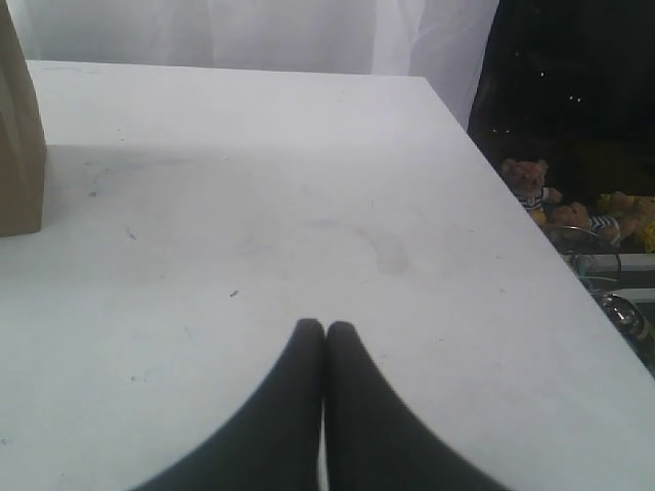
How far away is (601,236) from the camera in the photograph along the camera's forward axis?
1447 millimetres

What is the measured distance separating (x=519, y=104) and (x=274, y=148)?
1.878 m

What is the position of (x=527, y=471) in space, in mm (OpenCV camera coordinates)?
(105, 129, 267)

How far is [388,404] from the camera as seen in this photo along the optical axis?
0.082 metres

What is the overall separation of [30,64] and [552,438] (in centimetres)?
69.7

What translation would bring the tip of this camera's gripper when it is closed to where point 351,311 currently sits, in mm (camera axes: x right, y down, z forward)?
(18, 28, 228)

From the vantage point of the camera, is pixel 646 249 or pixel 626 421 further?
pixel 646 249

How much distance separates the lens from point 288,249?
1.296 feet

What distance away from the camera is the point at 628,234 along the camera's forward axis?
1.449m

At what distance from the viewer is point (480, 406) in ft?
0.970

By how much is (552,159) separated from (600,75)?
55.6 cm

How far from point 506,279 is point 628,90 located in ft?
6.582

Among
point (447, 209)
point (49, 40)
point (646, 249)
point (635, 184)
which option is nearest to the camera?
point (447, 209)

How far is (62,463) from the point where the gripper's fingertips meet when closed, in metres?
0.201

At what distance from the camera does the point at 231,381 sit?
0.296 metres

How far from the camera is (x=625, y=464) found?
0.273 metres

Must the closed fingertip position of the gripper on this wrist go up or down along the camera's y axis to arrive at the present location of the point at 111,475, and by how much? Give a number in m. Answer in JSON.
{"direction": "down", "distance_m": 0.090}

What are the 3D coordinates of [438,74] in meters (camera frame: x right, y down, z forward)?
(0.171, -0.230, 0.773)

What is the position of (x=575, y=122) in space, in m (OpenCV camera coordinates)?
(1.008, -0.415, 2.059)

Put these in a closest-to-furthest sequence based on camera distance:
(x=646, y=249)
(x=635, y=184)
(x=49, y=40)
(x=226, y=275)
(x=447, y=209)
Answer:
(x=226, y=275)
(x=447, y=209)
(x=49, y=40)
(x=646, y=249)
(x=635, y=184)

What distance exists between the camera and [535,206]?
4.948 ft

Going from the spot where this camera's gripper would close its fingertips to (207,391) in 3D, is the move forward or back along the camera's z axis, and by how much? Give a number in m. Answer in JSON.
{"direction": "forward", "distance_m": 0.169}

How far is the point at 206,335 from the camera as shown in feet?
1.055

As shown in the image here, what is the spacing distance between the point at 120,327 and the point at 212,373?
0.070m

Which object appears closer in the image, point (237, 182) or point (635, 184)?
point (237, 182)

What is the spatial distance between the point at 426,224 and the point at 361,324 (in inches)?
5.32

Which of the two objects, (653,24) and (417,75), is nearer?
(417,75)
